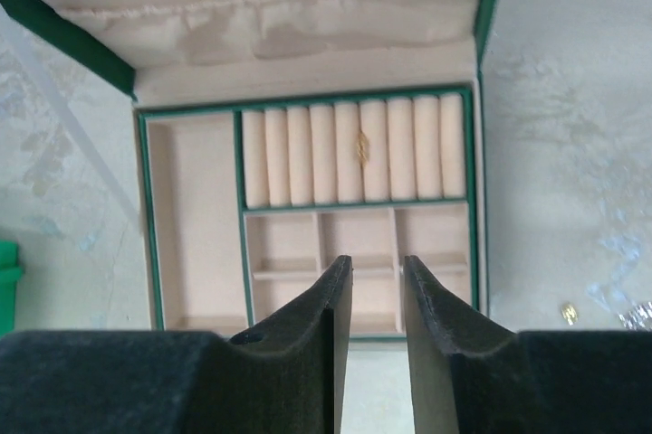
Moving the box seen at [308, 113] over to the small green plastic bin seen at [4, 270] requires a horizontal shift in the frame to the left.
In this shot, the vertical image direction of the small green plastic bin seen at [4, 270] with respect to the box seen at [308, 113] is down.
